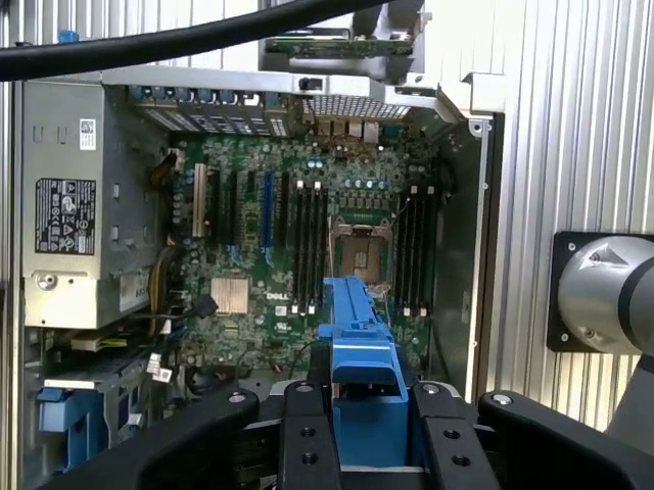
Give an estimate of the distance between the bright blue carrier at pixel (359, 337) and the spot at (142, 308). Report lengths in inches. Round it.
~14 in.
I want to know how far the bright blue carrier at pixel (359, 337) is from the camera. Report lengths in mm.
~132 mm.
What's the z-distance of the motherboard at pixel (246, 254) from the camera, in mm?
~493 mm.
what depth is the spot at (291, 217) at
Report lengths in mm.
~491 mm.
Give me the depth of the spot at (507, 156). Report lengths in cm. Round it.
~52 cm.
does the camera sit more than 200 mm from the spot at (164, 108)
Yes.
